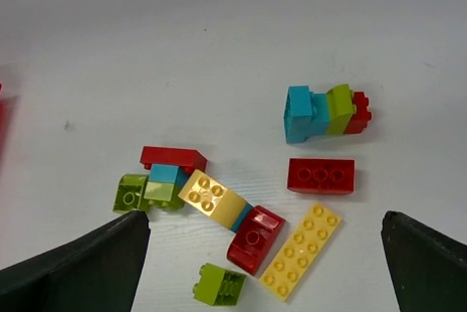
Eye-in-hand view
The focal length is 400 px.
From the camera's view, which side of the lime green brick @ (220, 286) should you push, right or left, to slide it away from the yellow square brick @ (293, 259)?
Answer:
right
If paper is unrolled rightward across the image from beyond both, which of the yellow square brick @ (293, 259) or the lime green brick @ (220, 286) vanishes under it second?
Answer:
the yellow square brick
